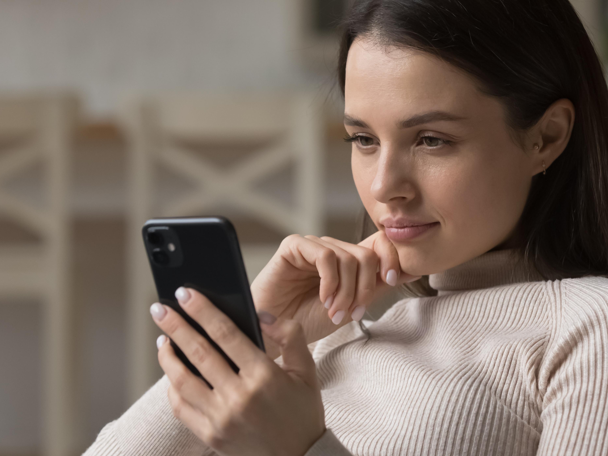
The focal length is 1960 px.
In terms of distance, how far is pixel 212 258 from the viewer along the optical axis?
1.32 metres

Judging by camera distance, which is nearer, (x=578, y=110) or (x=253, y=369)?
(x=253, y=369)

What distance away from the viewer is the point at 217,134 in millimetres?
4771

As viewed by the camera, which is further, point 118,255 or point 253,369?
point 118,255

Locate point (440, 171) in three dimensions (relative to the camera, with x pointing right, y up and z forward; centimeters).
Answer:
(11, 5, 158)

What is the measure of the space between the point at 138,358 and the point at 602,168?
135 inches

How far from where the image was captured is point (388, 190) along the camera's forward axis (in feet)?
5.22

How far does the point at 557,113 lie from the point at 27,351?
517 cm

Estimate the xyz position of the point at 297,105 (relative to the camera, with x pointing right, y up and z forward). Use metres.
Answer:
(-0.02, 0.29, 4.72)

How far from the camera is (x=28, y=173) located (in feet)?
17.9

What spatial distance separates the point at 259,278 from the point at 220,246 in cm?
47

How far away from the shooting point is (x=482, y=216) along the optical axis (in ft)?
5.33

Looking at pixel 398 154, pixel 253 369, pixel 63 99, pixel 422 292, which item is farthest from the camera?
pixel 63 99

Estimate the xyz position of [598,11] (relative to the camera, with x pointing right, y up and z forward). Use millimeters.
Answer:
(1020, 750, 6790)

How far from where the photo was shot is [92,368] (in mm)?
6730

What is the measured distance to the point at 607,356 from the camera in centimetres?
138

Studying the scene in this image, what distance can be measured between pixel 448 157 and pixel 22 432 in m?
5.28

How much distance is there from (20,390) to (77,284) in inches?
56.3

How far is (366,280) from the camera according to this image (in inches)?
64.6

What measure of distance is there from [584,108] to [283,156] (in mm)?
3104

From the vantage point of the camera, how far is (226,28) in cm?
694

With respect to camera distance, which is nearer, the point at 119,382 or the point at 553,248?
the point at 553,248

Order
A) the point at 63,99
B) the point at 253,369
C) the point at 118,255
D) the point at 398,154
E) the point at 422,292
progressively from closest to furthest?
the point at 253,369, the point at 398,154, the point at 422,292, the point at 63,99, the point at 118,255
